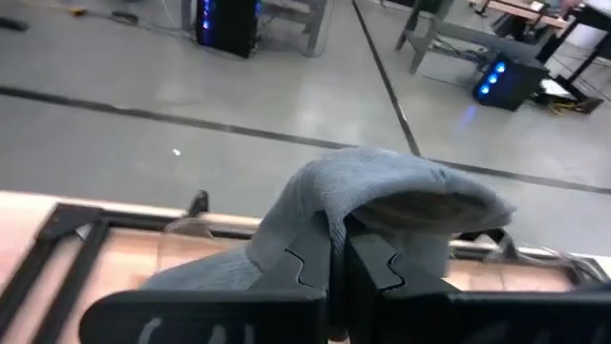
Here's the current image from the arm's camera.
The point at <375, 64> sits 3.27 m from the camera.
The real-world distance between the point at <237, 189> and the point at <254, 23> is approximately 1.57 m.
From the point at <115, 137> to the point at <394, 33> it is 3.68 m.
